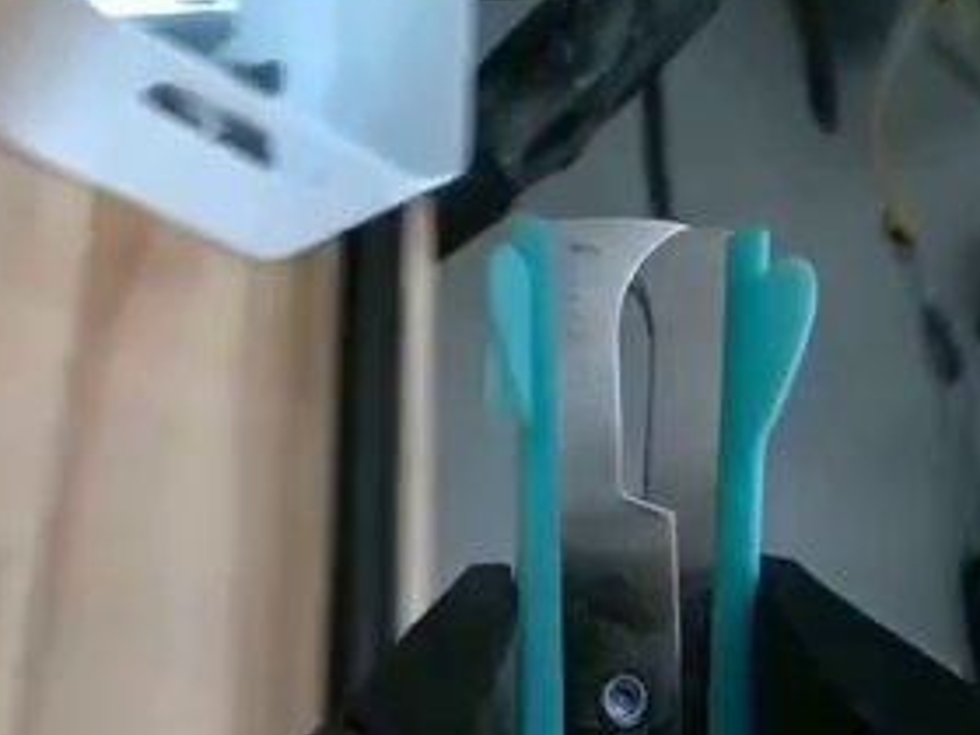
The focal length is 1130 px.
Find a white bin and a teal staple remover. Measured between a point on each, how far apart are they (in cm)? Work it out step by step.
White bin: at (246, 29), depth ≈ 43.7 cm
Teal staple remover: at (624, 449), depth ≈ 10.5 cm
Offset in the image plane ≈ 19.3 cm
Depth offset = 43.7 - 10.5 = 33.2 cm
Distance = √(offset in the image plane² + depth offset²) = √(19.3² + 33.2²) = 38.4 cm
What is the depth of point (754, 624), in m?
0.096
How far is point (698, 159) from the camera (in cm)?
249.1
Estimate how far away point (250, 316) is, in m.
0.399
